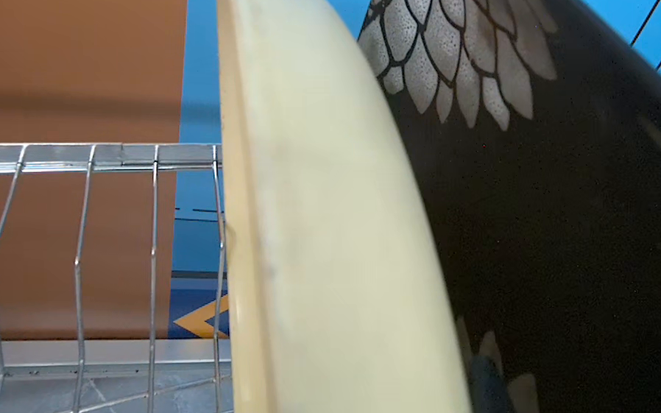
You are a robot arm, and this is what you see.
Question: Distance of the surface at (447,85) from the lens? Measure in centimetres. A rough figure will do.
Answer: 14 centimetres

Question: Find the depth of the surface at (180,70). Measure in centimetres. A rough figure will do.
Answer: 35 centimetres

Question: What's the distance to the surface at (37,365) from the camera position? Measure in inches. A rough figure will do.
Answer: 21 inches

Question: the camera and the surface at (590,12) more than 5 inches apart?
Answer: no

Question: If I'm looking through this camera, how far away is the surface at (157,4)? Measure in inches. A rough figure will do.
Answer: 12 inches

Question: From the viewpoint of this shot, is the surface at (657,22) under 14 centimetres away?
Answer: no

